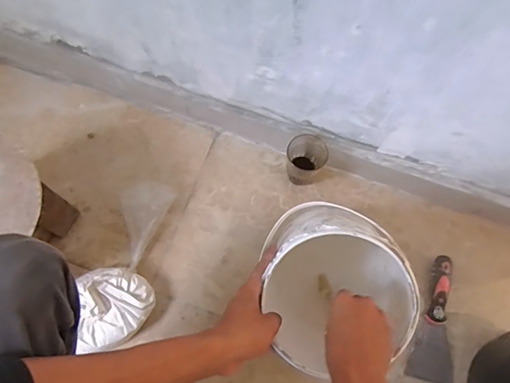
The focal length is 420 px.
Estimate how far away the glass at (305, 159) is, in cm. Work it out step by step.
Opposite edges: (307, 133), (307, 184)
Physical size ≈ 8.8 cm
Size in pixels = 184 − 133 = 51 px
Depth = focal length × physical size / size in pixels = 420 × 8.8 / 51 = 72.5 cm
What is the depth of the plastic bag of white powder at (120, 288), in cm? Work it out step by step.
Opposite edges: (135, 185), (104, 351)
Physical size ≈ 26.5 cm
Size in pixels = √((135 − 104)² + (351 − 185)²) = 169 px
Depth = focal length × physical size / size in pixels = 420 × 26.5 / 169 = 65.9 cm
